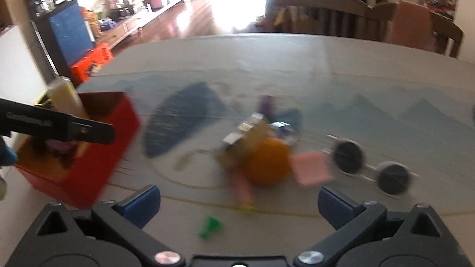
For a person standing opposite the camera and facing it, which side of the yellow white-capped bottle located at 67,100 is the orange ball on from their point of view, left or right?

left

When the wrist drifts left in the image from above the orange ball, is it going away from or toward the yellow white-capped bottle located at 67,100?

toward

